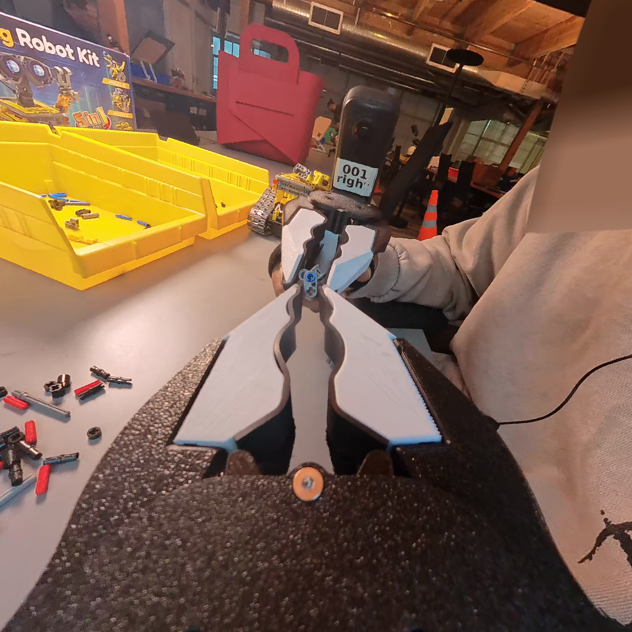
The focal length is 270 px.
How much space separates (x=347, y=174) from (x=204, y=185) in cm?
25.4

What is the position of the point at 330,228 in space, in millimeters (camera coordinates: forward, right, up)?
(243, 13, 80)

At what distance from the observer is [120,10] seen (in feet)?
9.283

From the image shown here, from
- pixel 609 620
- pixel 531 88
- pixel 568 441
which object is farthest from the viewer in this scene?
pixel 531 88

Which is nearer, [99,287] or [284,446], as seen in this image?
[284,446]

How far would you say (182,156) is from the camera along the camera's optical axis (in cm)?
59.3

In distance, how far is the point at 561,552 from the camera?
0.153 metres

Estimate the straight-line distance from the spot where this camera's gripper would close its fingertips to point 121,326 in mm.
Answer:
227

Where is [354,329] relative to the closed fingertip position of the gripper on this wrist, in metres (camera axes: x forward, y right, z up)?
(-0.050, 0.015, -0.019)

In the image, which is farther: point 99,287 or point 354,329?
point 99,287

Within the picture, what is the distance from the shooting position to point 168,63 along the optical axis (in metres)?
3.653

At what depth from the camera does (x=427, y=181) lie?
419.3 centimetres

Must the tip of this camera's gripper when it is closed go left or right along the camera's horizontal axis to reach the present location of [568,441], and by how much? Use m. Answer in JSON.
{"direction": "right", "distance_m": 0.166}

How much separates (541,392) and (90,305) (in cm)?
42.2

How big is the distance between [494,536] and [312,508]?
0.104 feet

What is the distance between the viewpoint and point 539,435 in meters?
0.193

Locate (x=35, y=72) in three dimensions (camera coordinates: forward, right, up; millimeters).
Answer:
(411, -435, 377)

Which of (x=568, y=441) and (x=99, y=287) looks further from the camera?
(x=99, y=287)

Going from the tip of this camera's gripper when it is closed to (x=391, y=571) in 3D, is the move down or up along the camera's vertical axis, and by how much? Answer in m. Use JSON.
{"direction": "down", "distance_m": 0.054}

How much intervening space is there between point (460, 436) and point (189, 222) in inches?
16.48

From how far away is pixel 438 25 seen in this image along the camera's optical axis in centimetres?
471.9

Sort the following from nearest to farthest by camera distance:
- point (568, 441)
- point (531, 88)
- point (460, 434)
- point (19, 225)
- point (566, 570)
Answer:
point (566, 570) → point (460, 434) → point (568, 441) → point (19, 225) → point (531, 88)

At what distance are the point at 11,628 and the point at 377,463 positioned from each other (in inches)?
2.54

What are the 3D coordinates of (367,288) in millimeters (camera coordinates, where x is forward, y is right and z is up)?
(351, 68, 36)

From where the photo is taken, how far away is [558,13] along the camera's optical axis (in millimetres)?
3716

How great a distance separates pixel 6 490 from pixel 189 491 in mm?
190

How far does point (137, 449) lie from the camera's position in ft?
0.202
